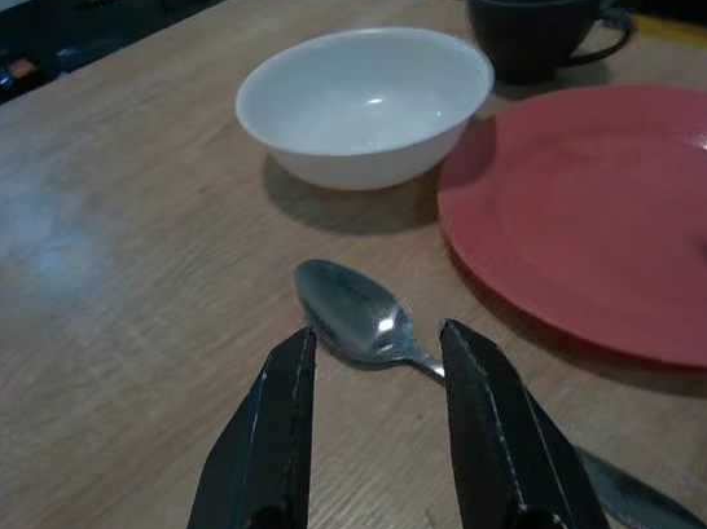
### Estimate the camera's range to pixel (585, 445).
It's roughly 20.9 centimeters from the lens.

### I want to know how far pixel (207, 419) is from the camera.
The depth is 23.6 centimeters.

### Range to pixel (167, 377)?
It's about 25.4 centimeters away.

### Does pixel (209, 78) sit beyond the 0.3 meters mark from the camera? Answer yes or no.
Yes

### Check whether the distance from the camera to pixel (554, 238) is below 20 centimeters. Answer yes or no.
No

